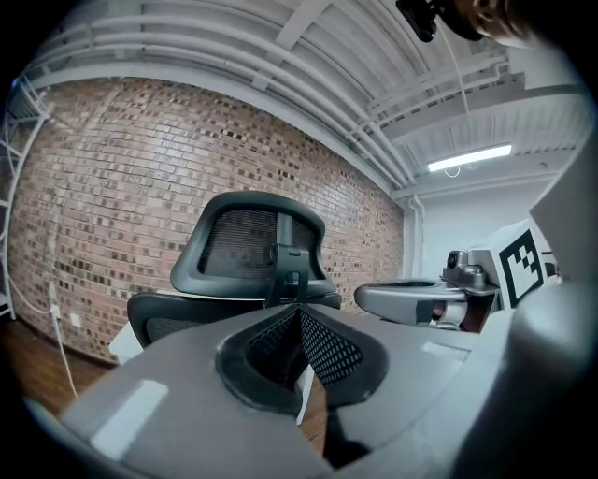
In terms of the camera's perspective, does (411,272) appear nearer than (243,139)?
No

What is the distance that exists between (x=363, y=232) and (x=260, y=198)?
183.4cm

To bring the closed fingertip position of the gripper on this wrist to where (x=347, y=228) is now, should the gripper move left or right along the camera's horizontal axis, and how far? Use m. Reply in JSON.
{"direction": "right", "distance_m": 0.555}

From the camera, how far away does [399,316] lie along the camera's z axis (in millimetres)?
90

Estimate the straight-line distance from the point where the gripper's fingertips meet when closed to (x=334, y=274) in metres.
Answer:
1.445

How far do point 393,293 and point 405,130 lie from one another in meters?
2.326

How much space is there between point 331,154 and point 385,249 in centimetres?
177.6

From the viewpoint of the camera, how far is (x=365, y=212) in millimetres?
1888

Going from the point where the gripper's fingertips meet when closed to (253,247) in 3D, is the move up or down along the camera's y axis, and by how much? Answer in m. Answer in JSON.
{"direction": "up", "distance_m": 0.038}

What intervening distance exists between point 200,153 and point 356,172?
186.6cm

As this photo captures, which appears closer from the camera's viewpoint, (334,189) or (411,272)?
(334,189)

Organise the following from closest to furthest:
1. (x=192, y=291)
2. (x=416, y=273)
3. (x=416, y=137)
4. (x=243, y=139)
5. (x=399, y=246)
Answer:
1. (x=192, y=291)
2. (x=243, y=139)
3. (x=416, y=137)
4. (x=416, y=273)
5. (x=399, y=246)

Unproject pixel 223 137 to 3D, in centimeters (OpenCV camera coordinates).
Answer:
(-58.6, -77.6, 87.7)

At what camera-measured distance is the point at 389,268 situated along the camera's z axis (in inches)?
91.25

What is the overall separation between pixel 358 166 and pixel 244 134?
157.7 centimetres

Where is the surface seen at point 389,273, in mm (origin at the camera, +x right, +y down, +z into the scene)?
(1661, 658, 2321)

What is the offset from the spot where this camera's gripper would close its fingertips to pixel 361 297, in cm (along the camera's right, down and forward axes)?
(5.0, 0.2, 1.2)

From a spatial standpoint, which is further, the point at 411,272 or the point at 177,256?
the point at 411,272

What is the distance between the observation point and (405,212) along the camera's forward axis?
287.7 centimetres

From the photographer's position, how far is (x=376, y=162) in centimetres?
176.3

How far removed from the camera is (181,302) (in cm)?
16.7

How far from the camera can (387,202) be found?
7.793 ft

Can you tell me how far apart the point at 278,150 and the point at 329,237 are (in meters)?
0.978

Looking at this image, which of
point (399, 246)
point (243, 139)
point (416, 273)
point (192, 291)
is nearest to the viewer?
point (192, 291)

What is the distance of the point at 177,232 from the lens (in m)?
0.724

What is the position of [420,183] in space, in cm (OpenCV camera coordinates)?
(224.2, -101.6, 205.9)

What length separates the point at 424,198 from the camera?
238.5cm
